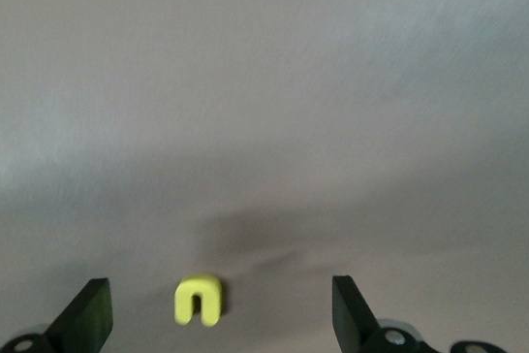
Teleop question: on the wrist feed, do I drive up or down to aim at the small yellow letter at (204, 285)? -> down
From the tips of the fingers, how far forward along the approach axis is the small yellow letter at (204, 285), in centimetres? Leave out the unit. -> 3.0
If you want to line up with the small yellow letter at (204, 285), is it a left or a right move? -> left
